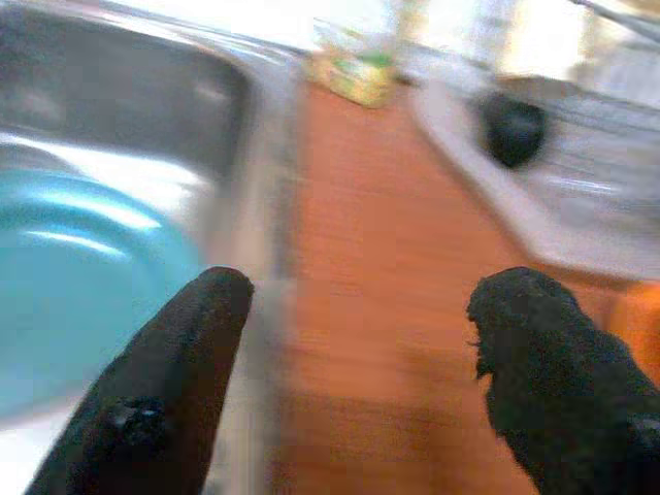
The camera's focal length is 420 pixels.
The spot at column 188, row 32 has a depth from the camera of 15.3 inches.
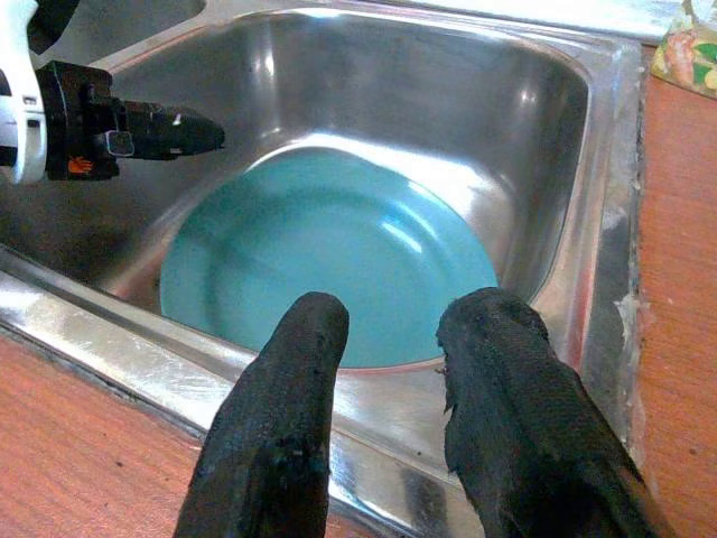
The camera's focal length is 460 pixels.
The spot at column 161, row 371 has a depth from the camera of 6.0 inches.
